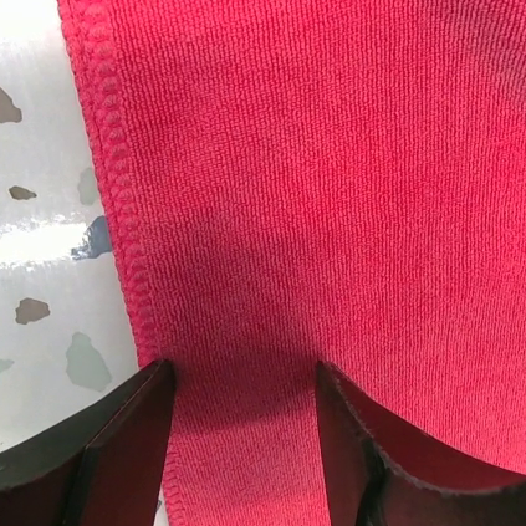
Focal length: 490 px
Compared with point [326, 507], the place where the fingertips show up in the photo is higher.
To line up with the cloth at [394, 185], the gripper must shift right.
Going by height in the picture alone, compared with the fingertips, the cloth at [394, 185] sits higher.
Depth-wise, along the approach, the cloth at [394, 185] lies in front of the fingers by 1.1 inches.
